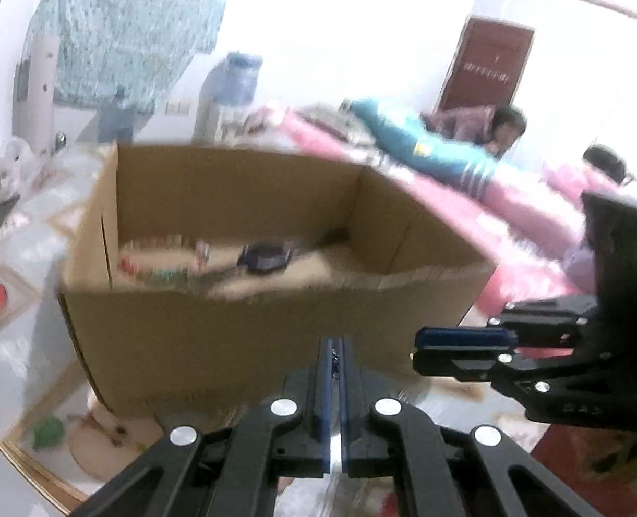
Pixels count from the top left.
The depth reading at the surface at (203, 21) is 5 feet.
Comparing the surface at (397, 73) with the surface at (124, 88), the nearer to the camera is the surface at (124, 88).
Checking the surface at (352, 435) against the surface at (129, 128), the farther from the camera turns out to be the surface at (129, 128).
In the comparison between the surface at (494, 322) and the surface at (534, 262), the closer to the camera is the surface at (494, 322).
